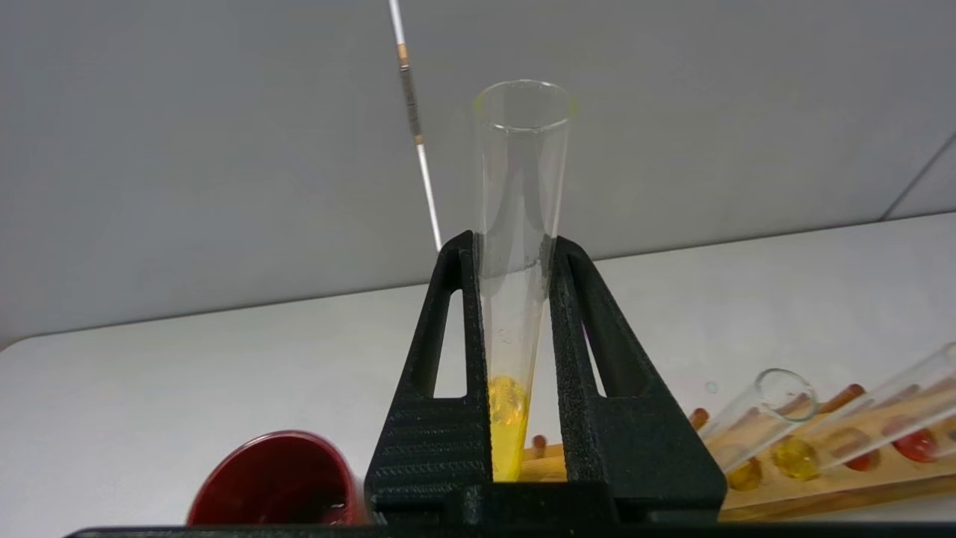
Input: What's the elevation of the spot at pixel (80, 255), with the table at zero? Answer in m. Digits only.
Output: 0.088
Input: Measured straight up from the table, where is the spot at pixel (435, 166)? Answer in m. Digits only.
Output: 0.126
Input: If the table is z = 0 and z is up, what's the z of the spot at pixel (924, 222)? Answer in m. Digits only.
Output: 0.000
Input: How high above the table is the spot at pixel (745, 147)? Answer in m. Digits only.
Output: 0.107
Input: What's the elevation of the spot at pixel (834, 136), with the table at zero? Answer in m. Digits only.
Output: 0.108
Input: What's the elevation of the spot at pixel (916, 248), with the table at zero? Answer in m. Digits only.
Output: 0.000
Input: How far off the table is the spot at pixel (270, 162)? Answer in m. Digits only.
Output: 0.148
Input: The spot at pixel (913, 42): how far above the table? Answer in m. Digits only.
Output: 0.176
